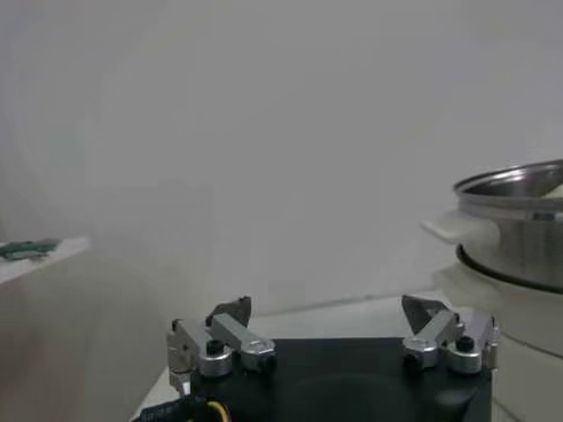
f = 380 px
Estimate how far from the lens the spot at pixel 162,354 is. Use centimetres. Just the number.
75.5

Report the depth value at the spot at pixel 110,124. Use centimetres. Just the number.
69.0

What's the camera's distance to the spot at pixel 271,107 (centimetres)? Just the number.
66.0

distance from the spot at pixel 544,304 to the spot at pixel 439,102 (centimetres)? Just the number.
44.7

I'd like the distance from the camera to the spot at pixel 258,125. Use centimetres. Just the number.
66.7

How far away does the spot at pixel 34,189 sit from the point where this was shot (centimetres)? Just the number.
72.3

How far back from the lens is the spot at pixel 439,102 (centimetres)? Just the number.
63.2

